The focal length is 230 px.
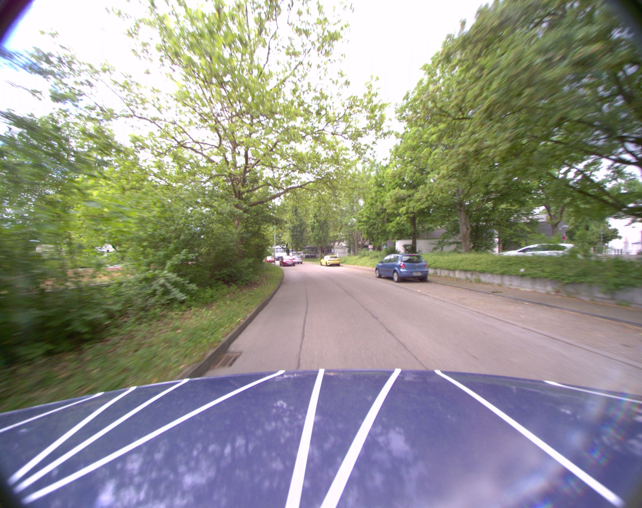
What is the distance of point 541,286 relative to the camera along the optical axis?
746cm

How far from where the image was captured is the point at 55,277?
4.23 m

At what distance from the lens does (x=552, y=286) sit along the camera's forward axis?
711cm

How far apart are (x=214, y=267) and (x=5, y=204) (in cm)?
590

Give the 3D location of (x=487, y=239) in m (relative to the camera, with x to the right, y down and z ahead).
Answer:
(13.94, -1.45, 18.99)

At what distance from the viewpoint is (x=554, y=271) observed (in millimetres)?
7366

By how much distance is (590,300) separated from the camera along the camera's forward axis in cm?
611

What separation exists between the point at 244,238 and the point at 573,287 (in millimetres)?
12804

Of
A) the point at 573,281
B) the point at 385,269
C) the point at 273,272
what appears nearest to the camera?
the point at 573,281

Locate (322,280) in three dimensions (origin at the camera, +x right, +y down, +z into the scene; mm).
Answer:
(22, 1576, 14856)

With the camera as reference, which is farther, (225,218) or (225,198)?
(225,218)

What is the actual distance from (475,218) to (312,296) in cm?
1690

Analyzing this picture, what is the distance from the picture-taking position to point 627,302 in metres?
5.41

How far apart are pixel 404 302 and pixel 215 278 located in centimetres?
808

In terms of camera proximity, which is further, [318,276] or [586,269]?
[318,276]

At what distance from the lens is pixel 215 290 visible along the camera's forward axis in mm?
8595

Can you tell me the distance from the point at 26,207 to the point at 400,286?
39.0 feet

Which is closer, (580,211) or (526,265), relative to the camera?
(580,211)

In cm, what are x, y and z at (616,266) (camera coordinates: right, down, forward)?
(795, 25, 608)

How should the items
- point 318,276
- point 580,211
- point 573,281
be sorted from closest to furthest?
point 573,281 → point 580,211 → point 318,276

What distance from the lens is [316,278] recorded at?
15989 millimetres

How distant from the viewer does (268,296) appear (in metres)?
8.86

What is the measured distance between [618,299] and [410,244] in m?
22.1
